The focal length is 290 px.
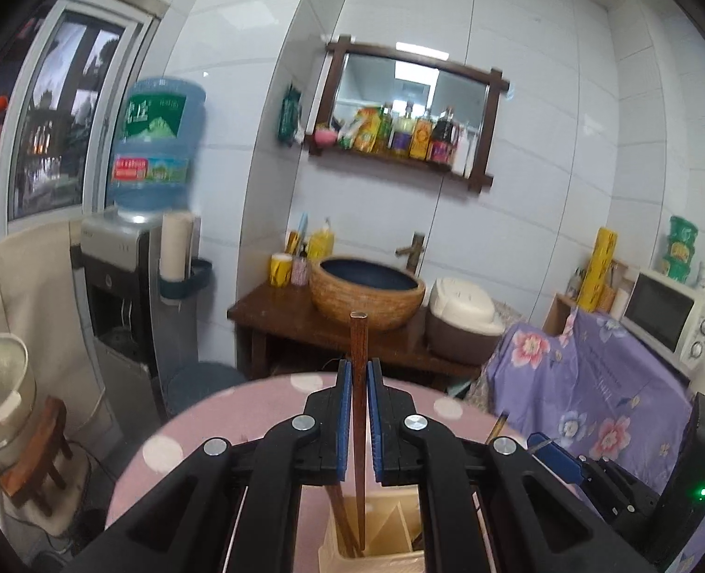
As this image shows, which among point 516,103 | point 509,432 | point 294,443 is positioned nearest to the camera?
point 294,443

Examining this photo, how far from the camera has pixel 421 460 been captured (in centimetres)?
6.3

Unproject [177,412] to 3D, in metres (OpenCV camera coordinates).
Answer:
(-0.542, 0.381, 0.697)

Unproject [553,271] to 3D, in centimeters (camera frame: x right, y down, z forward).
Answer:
(93.8, -7.7, 109.7)

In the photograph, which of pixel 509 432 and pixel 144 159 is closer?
pixel 509 432

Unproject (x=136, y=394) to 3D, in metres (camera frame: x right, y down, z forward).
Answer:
(-0.738, 0.358, 0.713)

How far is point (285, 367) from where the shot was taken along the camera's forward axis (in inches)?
38.83

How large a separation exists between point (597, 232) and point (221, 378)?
1745 mm

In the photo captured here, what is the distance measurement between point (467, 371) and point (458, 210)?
0.658 meters

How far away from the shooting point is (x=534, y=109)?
2.928ft

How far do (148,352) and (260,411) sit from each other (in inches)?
19.09

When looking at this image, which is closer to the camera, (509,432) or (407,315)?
(509,432)

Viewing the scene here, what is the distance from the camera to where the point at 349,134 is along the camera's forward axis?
0.978 metres

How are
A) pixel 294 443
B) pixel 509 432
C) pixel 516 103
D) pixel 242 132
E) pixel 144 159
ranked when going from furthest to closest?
pixel 516 103
pixel 242 132
pixel 144 159
pixel 509 432
pixel 294 443

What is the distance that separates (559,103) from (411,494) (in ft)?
4.983

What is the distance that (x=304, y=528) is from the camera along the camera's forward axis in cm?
27.4

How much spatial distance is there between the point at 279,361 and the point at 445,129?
1.046 meters

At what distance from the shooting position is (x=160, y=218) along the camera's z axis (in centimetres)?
64.2

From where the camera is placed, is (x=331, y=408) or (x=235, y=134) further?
(x=235, y=134)

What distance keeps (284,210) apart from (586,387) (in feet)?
4.485

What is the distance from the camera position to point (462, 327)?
709 mm

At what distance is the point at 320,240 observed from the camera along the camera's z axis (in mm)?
1128

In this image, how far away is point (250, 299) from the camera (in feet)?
3.004
